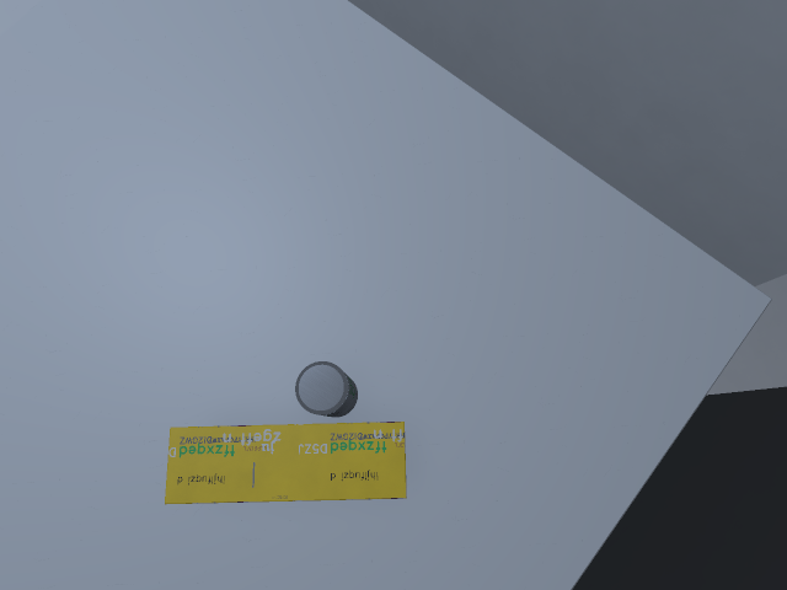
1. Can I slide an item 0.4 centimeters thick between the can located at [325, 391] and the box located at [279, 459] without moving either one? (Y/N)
Y.
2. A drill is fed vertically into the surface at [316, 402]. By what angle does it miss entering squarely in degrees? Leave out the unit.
1
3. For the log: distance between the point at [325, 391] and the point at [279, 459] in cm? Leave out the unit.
7.9
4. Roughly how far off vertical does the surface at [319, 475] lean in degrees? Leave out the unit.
90
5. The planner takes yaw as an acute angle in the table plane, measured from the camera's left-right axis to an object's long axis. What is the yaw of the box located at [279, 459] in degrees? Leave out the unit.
1
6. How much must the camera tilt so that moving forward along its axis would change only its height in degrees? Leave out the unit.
14
